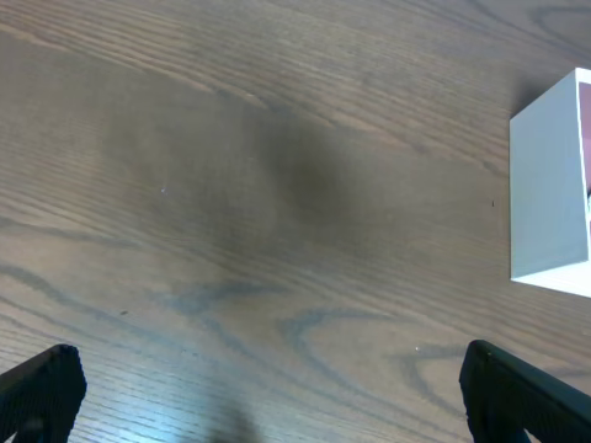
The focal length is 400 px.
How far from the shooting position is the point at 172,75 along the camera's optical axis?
1.355 ft

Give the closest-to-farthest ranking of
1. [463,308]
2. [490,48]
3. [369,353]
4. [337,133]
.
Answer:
[369,353] → [463,308] → [337,133] → [490,48]

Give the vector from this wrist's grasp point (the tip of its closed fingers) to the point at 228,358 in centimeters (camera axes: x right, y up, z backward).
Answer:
(-5.0, -8.5, -24.7)

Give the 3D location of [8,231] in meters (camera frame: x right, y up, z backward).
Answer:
(-0.257, -0.009, -0.335)

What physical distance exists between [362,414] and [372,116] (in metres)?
0.298

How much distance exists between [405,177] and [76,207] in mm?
326

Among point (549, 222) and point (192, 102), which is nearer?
point (549, 222)

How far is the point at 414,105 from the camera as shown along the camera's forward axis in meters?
0.458

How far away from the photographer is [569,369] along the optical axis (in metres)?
0.398

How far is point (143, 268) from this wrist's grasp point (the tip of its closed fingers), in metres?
0.285

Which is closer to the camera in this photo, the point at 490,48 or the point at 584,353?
the point at 584,353

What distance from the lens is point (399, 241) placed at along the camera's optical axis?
405 mm

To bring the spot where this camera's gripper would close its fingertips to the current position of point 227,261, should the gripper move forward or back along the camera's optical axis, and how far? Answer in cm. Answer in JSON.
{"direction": "forward", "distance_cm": 27.1}

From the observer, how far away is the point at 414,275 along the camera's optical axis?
0.397 meters

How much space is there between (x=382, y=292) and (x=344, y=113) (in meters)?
0.193

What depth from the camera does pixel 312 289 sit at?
374 millimetres

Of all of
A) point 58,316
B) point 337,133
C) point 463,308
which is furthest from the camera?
point 337,133

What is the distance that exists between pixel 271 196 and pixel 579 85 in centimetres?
31.6

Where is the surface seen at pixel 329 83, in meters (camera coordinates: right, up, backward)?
(0.036, 0.153, -0.446)

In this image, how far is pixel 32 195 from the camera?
0.349m

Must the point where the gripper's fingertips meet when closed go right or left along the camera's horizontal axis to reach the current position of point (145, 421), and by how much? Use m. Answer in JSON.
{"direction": "left", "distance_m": 0.114}

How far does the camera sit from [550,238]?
369 mm

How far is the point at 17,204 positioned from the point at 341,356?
324 mm

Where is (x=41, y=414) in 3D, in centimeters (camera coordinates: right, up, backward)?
(-5.1, -3.9, -7.6)

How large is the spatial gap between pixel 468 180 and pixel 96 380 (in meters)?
0.409

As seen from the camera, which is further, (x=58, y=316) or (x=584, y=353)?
(x=584, y=353)

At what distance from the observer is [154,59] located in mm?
415
